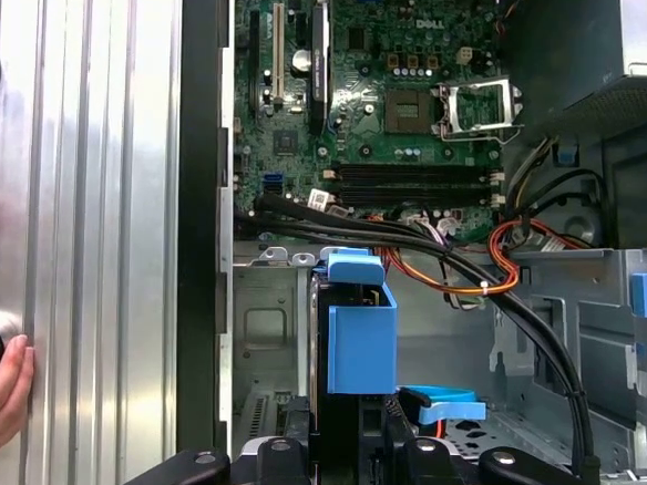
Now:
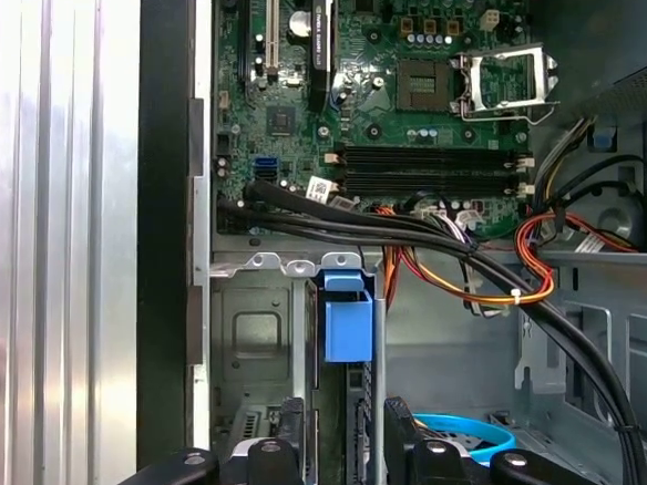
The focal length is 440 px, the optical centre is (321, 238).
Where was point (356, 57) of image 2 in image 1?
[349, 88]
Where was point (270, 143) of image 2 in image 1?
[276, 161]
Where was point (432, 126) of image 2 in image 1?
[416, 146]
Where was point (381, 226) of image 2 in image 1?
[372, 230]
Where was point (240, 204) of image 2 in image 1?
[251, 213]
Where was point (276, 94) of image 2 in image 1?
[281, 120]
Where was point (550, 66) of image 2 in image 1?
[515, 95]
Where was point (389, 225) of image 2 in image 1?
[379, 229]
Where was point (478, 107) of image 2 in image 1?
[455, 130]
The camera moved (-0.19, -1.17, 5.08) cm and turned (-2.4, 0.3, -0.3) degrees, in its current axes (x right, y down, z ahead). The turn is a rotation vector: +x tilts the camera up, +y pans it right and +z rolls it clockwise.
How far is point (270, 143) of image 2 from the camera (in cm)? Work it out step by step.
Same point in image 1: (276, 161)
Lens distortion: small
Corrected for the turn = (276, 161) rotated by (2.4, -0.3, 0.3) degrees = (274, 142)
Shift in x = 274 - 270 = 4 px, too small to triangulate
Depth by eye ~ 33.0 cm
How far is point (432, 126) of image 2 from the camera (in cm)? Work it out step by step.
Same point in image 1: (416, 146)
Lens distortion: small
Corrected for the turn = (416, 146) rotated by (2.4, -0.3, 0.3) degrees = (415, 127)
Shift in x = 415 - 432 = -17 px
Pixels from centre = 415 - 321 = 94 px
Depth = (focal length * move right - pixels from centre * move ahead) / shift = (440 * (-0.19) - 94 * 5.08) / (-17) = (-83.6 - 477.52) / (-17) = -561.12 / (-17) = 33.0 cm
